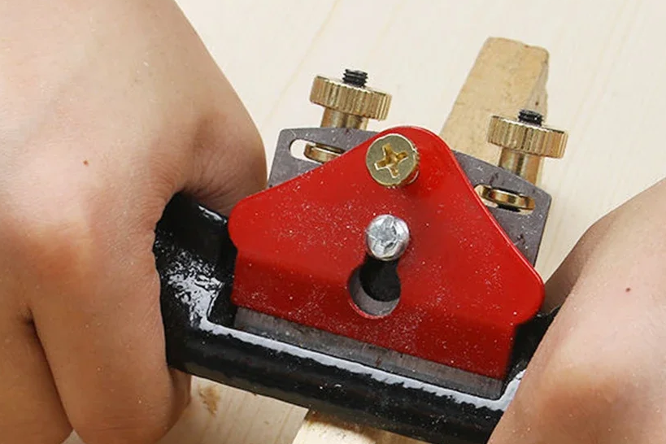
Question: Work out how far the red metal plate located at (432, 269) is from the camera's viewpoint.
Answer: roughly 35.5 centimetres

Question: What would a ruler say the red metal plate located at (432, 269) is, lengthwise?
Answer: roughly 5.5 centimetres

